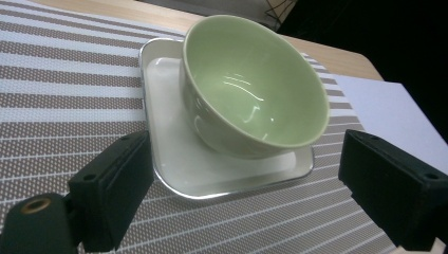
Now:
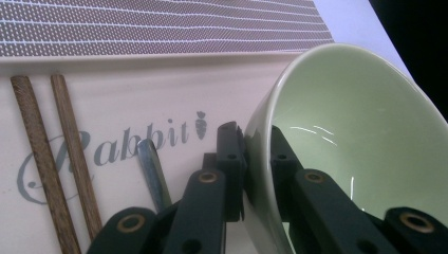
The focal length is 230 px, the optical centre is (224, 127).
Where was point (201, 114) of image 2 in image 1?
out of view
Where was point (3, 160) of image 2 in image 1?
out of view
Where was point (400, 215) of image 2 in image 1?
on the gripper
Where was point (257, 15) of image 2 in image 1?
[329, 200]
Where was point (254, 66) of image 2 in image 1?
out of view
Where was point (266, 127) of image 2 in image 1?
moved
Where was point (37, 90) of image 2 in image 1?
out of view
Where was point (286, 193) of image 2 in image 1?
on the gripper
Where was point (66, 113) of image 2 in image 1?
out of view
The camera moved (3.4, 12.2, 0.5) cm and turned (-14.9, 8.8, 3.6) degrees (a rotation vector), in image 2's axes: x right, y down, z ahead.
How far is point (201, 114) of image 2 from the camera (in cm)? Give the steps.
Match in image 1: out of view, so can't triangulate
Depth by eye ~ 16.1 cm
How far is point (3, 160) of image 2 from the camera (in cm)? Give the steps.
Match in image 1: out of view, so can't triangulate
Depth by eye ~ 10.0 cm
